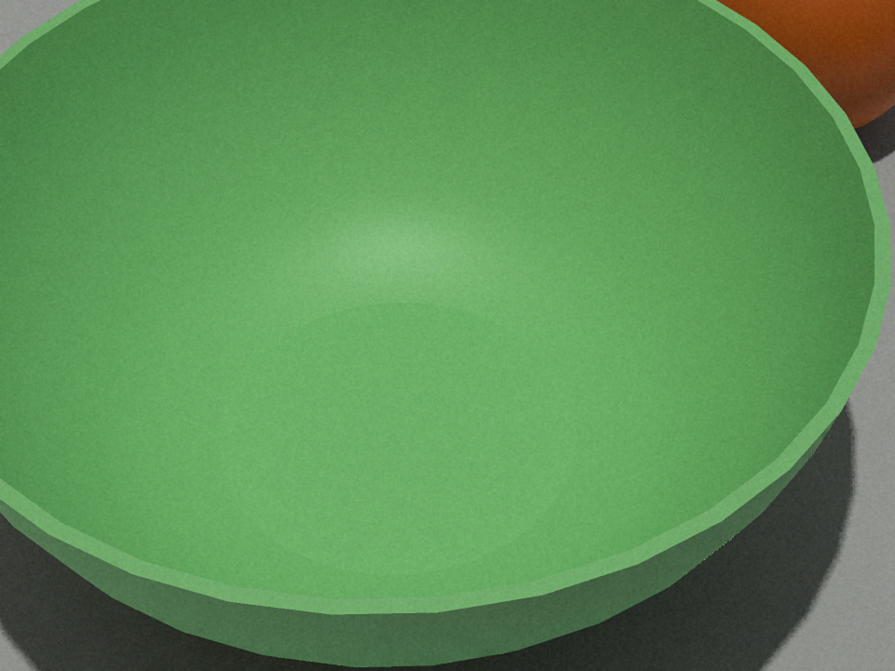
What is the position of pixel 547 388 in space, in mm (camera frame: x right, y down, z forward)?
(22, 12, 414)

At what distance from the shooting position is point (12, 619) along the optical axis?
377mm

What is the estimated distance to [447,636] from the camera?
302 mm

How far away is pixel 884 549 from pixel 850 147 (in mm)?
85

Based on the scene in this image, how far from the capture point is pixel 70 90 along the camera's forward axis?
1.333ft

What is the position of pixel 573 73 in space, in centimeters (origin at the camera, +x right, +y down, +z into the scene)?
(2.9, -6.1, 42.8)

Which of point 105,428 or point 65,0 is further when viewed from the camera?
point 65,0

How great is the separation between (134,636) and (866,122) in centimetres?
22.1

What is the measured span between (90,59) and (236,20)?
37 mm

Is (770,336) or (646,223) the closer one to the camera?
(770,336)

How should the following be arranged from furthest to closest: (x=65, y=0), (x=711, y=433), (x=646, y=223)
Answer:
1. (x=65, y=0)
2. (x=646, y=223)
3. (x=711, y=433)

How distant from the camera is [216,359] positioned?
41.9cm

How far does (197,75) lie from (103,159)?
0.099 ft

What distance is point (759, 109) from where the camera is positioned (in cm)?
39.7

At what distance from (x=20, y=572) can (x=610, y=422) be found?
0.13m

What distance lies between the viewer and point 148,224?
42.2 centimetres

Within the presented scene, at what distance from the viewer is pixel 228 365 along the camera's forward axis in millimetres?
418

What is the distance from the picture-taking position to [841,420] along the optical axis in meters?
0.41

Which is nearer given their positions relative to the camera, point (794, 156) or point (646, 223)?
point (794, 156)

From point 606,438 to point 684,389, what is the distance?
20 millimetres

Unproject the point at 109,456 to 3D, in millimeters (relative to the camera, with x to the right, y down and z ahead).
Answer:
(-71, 25, 387)

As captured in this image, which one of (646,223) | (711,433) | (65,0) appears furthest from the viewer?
(65,0)

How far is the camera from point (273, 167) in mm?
436
